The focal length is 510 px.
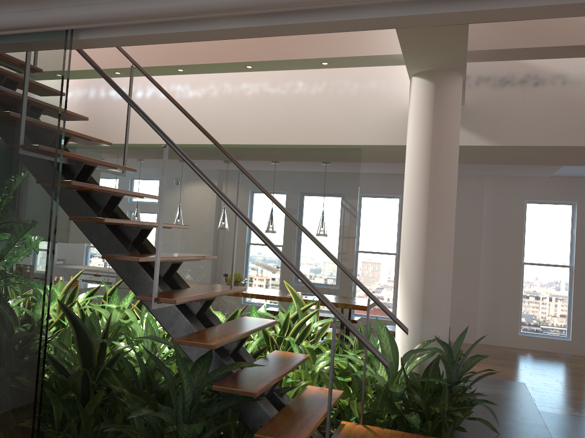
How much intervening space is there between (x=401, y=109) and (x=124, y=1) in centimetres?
255

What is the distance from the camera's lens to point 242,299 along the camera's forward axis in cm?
447

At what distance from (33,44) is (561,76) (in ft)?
11.1

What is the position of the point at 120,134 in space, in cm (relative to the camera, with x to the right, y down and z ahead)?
(-163, -80, 479)

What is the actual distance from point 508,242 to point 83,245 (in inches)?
248

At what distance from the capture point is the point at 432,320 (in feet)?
10.00

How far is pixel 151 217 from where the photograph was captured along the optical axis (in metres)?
4.80

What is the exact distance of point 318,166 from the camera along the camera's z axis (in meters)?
4.32

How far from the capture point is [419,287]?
10.1 feet

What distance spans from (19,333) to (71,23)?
1286mm

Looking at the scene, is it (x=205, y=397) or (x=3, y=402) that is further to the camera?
(x=205, y=397)

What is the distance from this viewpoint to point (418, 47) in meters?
2.78

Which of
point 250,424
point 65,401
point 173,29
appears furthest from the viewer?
point 65,401

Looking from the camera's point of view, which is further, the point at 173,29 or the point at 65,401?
the point at 65,401

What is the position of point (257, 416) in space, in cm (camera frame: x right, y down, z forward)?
(-16, 89, 228)

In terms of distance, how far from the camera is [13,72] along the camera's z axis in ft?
7.18

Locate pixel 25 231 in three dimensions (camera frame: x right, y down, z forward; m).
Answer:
(-1.12, 0.05, 2.12)

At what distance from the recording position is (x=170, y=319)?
8.04 feet

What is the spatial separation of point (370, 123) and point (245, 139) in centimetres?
108

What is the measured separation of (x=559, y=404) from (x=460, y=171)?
120 inches

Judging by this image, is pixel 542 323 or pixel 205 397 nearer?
pixel 205 397

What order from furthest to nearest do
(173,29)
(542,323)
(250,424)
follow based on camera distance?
(542,323)
(250,424)
(173,29)

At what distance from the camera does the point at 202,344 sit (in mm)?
2114
